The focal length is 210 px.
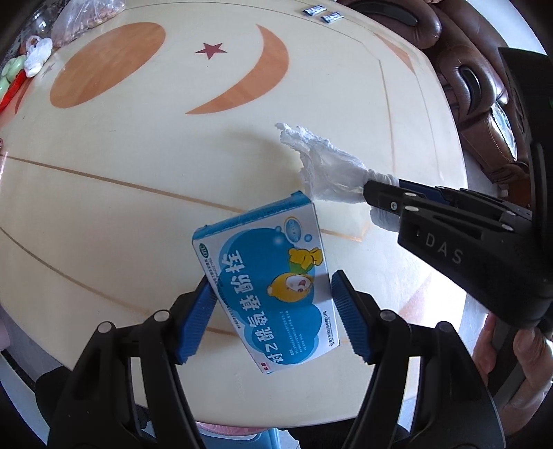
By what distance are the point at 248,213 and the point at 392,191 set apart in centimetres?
9.3

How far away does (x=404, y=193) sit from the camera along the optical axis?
0.106 metres

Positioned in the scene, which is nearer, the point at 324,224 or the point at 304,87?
the point at 324,224

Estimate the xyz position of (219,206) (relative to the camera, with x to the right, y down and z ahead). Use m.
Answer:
(-0.046, -0.013, 0.168)

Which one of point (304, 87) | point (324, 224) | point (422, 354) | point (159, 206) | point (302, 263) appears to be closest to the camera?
point (422, 354)

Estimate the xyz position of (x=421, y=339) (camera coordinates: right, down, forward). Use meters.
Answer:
(0.057, 0.046, 0.059)

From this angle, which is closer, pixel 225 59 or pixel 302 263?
pixel 302 263

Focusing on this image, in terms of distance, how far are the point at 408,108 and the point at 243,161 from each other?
27.5 centimetres

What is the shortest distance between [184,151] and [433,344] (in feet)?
0.691

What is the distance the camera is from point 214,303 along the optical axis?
4.16 inches

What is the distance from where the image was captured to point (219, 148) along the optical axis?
17.5 cm

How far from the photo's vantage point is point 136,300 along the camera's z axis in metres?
0.140

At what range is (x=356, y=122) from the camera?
0.710ft

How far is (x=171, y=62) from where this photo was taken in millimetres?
176

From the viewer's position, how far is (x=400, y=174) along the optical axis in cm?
22.0

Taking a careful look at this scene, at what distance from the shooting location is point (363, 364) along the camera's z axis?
0.579 feet

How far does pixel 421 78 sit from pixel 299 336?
509mm
